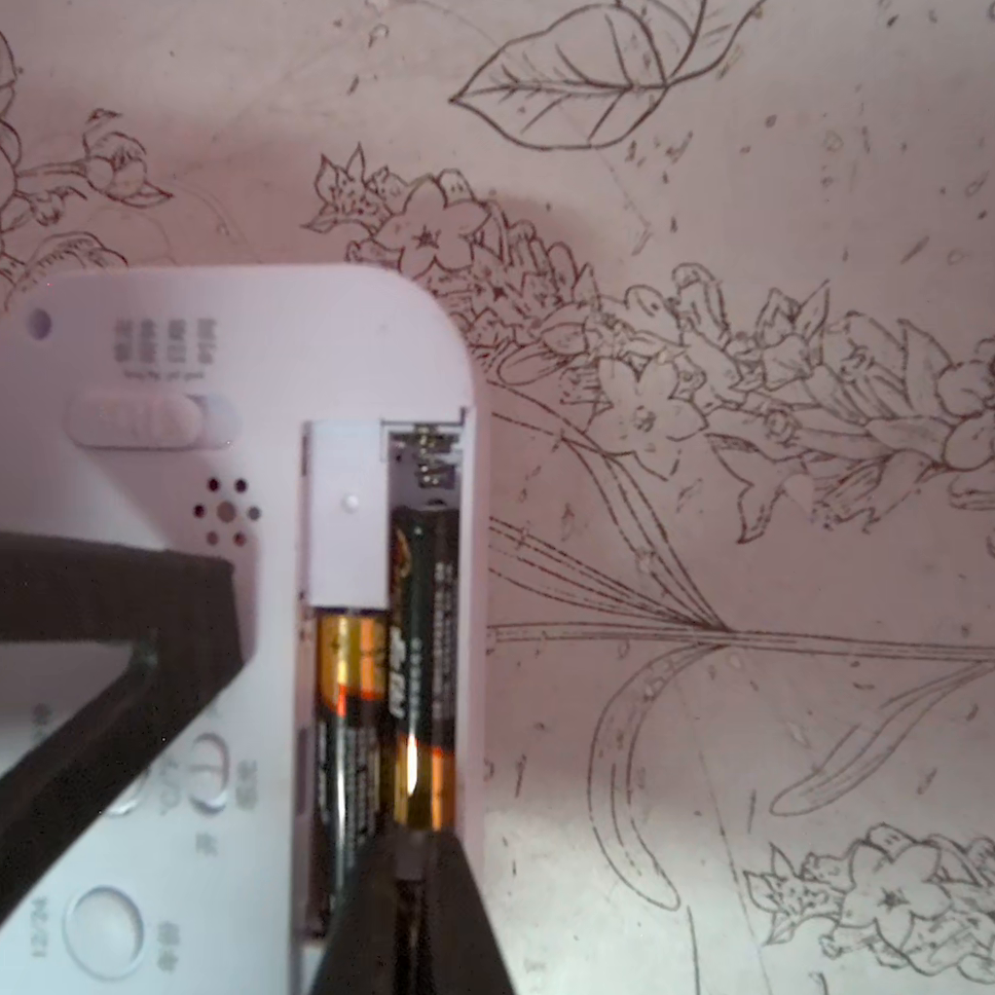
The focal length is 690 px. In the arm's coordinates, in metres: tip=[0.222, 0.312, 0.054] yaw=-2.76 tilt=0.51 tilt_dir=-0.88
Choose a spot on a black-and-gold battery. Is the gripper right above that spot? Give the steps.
Black-and-gold battery: at (427, 669)
Going straight down, the gripper lands at: (411, 881)
Gap right in the picture ≈ 0.001 m
Gap up in the picture ≈ 0.027 m
Picture right, in the arm's axes = (cos(yaw), sin(yaw)) = (cos(-2.76), sin(-2.76)) = (-0.928, -0.372)
Picture up, in the arm's axes = (-sin(yaw), cos(yaw)) = (0.372, -0.928)
Move = gap right · picture right + gap up · picture up = 0.001 · (-0.928, -0.372) + 0.027 · (0.372, -0.928) = (0.009, -0.025) m
Target = tip + move = (0.222, 0.312) + (0.009, -0.025) = (0.231, 0.287) m
Length of the move = √(0.009² + (-0.025)²) = 0.027 m
Lined up (within 0.02 m)? 0.027 ≥ 0.02, so no
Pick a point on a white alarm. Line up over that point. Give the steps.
White alarm: at (261, 361)
Going straight down, the gripper lands at: (411, 881)
Gap right in the picture ≈ -0.022 m
Gap up in the picture ≈ 0.067 m
Picture right, in the arm's axes = (cos(yaw), sin(yaw)) = (cos(-2.76), sin(-2.76)) = (-0.928, -0.372)
Picture up, in the arm's axes = (-sin(yaw), cos(yaw)) = (0.372, -0.928)
Move = gap right · picture right + gap up · picture up = -0.022 · (-0.928, -0.372) + 0.067 · (0.372, -0.928) = (0.045, -0.054) m
Target = tip + move = (0.222, 0.312) + (0.045, -0.054) = (0.267, 0.258) m
Length of the move = √(0.045² + (-0.054)²) = 0.070 m
Lined up before the move (within 0.02 m)? 0.070 ≥ 0.02, so no
